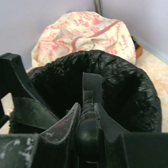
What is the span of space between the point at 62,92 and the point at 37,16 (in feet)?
1.420

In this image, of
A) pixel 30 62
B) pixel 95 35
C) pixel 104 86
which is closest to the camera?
pixel 104 86

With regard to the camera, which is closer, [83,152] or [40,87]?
[83,152]

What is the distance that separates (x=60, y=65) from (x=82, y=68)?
0.144 feet

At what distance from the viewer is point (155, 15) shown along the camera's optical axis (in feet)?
1.653

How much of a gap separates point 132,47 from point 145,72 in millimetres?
320

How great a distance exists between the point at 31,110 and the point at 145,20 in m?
0.538

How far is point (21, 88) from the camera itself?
0.194 m

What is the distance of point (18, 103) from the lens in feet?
0.683

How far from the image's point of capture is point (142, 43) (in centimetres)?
62.7

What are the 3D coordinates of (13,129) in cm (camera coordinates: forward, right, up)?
(24.2, -11.0, -7.1)

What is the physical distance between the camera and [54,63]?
30.1 centimetres

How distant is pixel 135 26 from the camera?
2.053 feet

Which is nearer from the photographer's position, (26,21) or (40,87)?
(40,87)

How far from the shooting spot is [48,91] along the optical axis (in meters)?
0.318

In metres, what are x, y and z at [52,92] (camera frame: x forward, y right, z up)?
(0.324, -0.066, -0.019)

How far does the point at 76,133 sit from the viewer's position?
0.077 m
